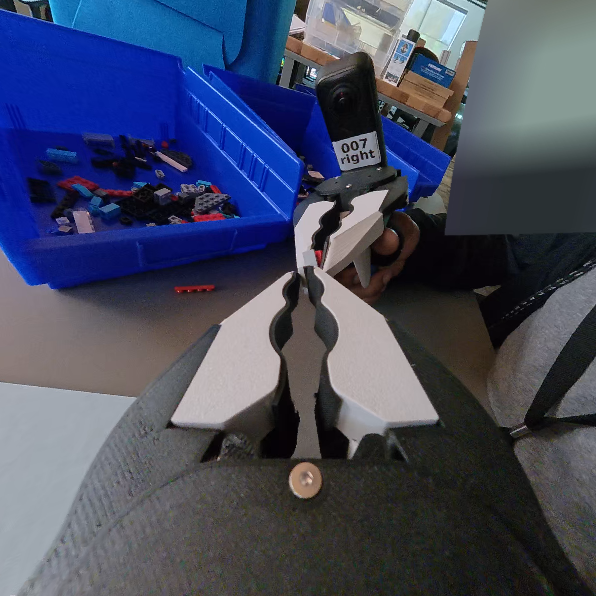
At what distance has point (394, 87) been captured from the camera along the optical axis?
1.232 metres

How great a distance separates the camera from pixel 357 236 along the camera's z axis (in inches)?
6.46

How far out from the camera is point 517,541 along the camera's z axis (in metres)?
0.044

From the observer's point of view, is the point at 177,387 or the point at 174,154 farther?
the point at 174,154

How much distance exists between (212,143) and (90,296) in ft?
0.775

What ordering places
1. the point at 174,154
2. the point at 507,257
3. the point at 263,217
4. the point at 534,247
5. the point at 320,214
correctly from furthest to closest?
the point at 174,154, the point at 507,257, the point at 534,247, the point at 263,217, the point at 320,214

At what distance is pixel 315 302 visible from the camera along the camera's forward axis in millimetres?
125

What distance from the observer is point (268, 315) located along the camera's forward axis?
10.0cm

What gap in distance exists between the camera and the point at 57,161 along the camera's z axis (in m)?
0.299

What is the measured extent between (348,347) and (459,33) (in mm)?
7467

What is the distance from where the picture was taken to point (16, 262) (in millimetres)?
156

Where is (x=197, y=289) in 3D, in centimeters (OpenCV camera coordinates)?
(-8.8, -0.8, 23.7)

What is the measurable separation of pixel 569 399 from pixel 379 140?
0.812 feet

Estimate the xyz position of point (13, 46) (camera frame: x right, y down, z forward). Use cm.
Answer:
(-28.2, -25.0, 27.5)

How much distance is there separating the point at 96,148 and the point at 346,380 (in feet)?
1.397

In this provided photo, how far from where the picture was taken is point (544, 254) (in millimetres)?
309

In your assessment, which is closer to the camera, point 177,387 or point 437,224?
point 177,387

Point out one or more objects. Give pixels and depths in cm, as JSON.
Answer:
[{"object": "table", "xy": [91, 326], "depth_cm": 19.2}, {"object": "red plate", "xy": [194, 288], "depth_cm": 23.6}]
